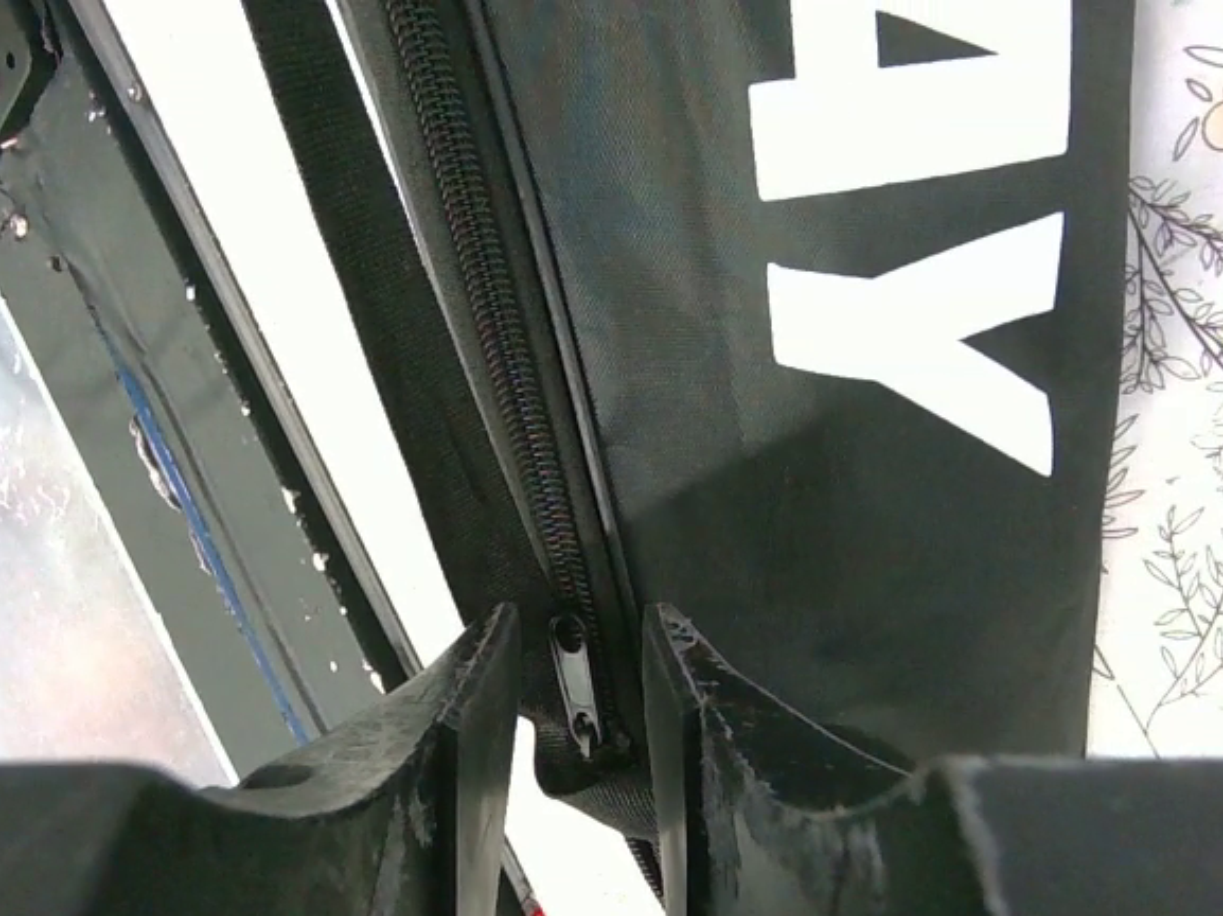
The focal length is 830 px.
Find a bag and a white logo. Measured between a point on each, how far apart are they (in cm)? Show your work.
Bag: pixel (749, 348), depth ≈ 19.2 cm
White logo: pixel (853, 126), depth ≈ 16.9 cm
Offset across the image ≈ 4.5 cm
Depth offset = 19.2 − 16.9 = 2.3 cm
Straight-line distance = √(offset across the image² + depth offset²) = √(4.5² + 2.3²) = 5.1 cm
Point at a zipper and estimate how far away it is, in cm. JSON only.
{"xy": [484, 259], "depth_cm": 17.7}
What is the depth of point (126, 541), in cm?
38.0
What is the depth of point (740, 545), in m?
0.206
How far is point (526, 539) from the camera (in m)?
0.192
